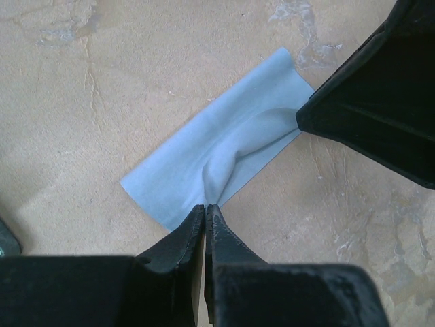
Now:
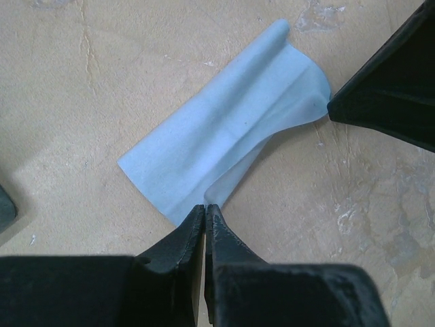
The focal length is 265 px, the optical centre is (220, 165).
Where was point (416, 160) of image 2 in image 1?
[410, 191]
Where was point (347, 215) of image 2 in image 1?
[346, 246]
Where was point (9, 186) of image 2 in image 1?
[14, 223]
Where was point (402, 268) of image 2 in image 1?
[398, 295]
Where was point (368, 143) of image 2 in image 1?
[364, 176]
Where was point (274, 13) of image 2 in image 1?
[275, 51]
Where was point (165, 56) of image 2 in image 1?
[169, 92]
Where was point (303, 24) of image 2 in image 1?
[302, 61]
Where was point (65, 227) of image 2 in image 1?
hidden
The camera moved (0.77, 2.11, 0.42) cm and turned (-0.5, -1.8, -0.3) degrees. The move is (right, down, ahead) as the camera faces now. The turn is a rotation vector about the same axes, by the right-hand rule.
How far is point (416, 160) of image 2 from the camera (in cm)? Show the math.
Match in image 1: (410, 191)
Lens distortion: small
Corrected for the turn = (410, 191) rotated by (0.5, 1.8, 0.3) degrees = (423, 190)
Disparity in y = 190 − 160 = 30 px
Pixels from centre = 190 − 165 = 25 px
Depth = (focal length × move down − pixels from centre × move ahead) ÷ disparity = (265 × 2.11 − 25 × 0.42) ÷ 30 = (559.15 − 10.5) ÷ 30 = 548.65 ÷ 30 = 18.3 cm
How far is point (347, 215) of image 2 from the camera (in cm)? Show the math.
Match in image 1: (346, 246)
Lens distortion: small
Corrected for the turn = (346, 246) rotated by (0.5, 1.8, 0.3) degrees = (356, 245)
Disparity in y = 245 − 215 = 30 px
Pixels from centre = 245 − 165 = 80 px
Depth = (focal length × move down − pixels from centre × move ahead) ÷ disparity = (265 × 2.11 − 80 × 0.42) ÷ 30 = (559.15 − 33.6) ÷ 30 = 525.55 ÷ 30 = 17.5 cm
